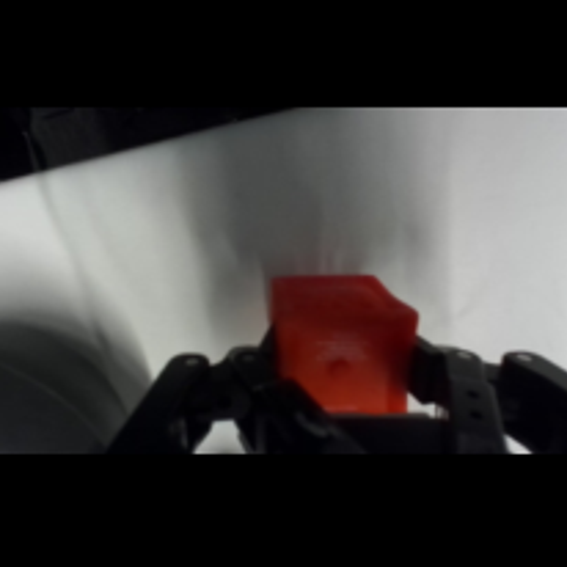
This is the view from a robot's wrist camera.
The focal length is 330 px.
Prompt: Which is nearer to the camera, would you say: point column 293, row 295 or point column 444, row 238? Tell me briefly.
Response: Should be point column 293, row 295.

Prompt: Point column 103, row 433 and point column 172, row 169: which of them is farther from the lens? Tell me briefly.
Response: Point column 103, row 433 is further away.

Prompt: I'm wondering how far point column 444, row 238 is from point column 293, row 295. Tell me briefly.
Response: Somewhere around 10.5 cm.

Prompt: Give an estimate of the distance between point column 172, row 169 and point column 425, row 265. Tell me briefly.
Response: About 15.2 cm.

